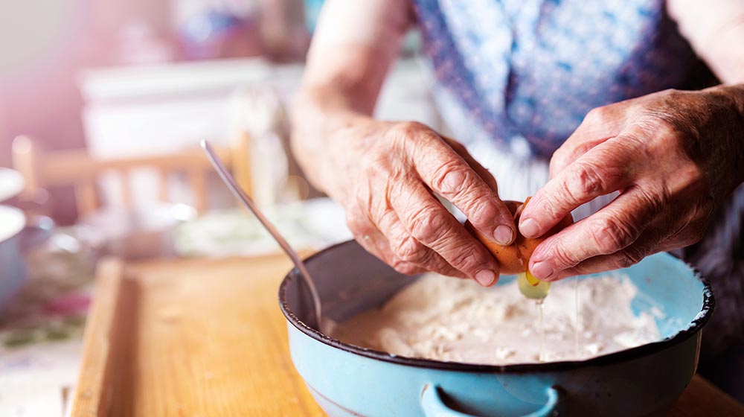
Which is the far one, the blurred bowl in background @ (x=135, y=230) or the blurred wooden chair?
The blurred wooden chair, I'd say.

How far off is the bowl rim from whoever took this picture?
62 cm or so.

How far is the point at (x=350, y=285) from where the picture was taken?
Estimated at 87 cm.

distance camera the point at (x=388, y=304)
About 89 cm from the camera.

